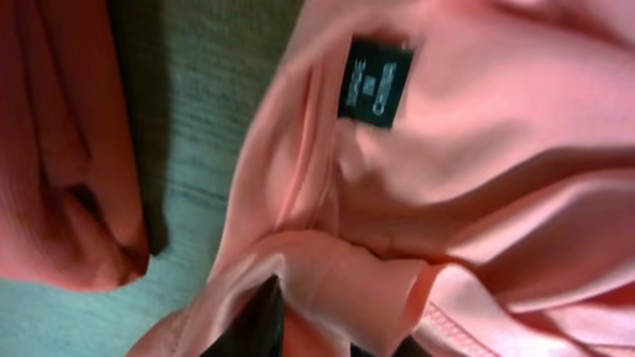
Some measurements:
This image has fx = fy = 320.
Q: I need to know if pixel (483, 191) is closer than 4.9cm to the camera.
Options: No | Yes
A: No
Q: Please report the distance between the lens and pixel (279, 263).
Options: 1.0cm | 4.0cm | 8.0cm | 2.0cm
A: 8.0cm
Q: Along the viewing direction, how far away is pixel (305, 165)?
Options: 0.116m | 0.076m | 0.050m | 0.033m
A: 0.076m
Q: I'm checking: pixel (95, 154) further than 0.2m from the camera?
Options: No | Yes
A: No
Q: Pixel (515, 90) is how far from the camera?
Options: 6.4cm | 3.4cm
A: 6.4cm
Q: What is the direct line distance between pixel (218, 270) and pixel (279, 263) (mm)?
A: 22mm.
